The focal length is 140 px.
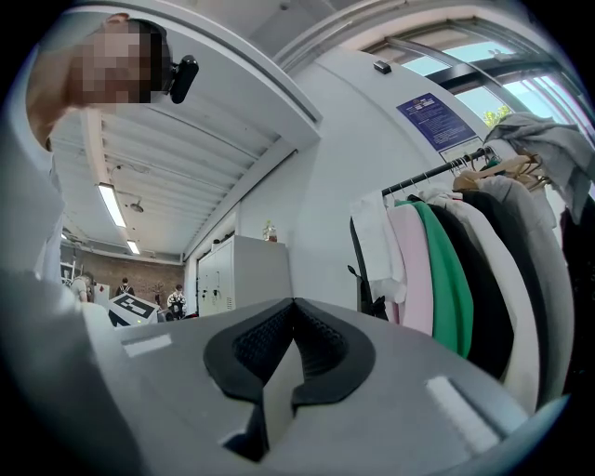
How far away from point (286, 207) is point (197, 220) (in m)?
2.190

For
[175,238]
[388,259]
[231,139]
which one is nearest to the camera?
[388,259]

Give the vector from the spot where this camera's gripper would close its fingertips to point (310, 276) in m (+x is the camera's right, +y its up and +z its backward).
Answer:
(0.093, -0.218, -0.761)

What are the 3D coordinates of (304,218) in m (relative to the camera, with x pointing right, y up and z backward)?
(0.050, 0.116, -0.998)

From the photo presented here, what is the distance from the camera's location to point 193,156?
3.891 ft

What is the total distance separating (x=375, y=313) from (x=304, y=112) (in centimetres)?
152.4

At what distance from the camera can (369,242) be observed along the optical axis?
1.440ft

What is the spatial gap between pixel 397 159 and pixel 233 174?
5.521ft

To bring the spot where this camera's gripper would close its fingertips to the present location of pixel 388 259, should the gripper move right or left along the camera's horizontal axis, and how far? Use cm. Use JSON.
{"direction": "right", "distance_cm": 28.2}

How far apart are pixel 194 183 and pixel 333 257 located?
189.5 centimetres

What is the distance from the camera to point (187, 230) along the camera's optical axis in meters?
2.576

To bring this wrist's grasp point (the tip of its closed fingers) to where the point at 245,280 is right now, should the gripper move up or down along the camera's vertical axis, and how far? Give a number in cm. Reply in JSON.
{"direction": "down", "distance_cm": 19.0}

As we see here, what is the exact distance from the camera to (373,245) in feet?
1.396

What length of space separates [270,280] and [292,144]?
110.1 cm

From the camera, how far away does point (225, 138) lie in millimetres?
1114

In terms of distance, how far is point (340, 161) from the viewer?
0.878 m

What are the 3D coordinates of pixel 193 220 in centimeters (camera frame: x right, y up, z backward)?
(-199.1, 25.6, -232.7)

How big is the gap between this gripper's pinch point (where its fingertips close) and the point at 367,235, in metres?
0.425

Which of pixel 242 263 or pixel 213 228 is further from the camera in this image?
pixel 213 228

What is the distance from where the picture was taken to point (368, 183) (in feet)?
2.392

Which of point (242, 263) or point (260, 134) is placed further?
point (260, 134)

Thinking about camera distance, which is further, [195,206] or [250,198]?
[195,206]

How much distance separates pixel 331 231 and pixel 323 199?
23.3 centimetres

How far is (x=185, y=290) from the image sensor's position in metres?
3.284

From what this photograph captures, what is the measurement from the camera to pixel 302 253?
94.9 centimetres

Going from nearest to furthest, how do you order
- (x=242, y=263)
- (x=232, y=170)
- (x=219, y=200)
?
1. (x=242, y=263)
2. (x=232, y=170)
3. (x=219, y=200)

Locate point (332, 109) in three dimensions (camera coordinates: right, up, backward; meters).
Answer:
(0.320, 1.150, -1.016)
